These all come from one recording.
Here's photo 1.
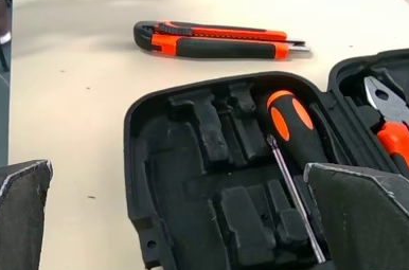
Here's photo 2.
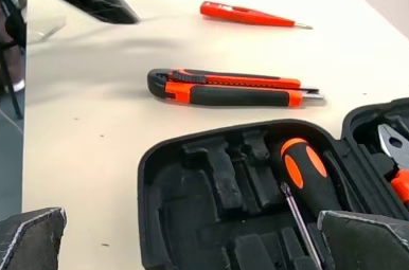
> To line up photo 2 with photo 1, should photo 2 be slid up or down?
up
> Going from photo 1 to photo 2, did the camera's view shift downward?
no
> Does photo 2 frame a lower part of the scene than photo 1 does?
no
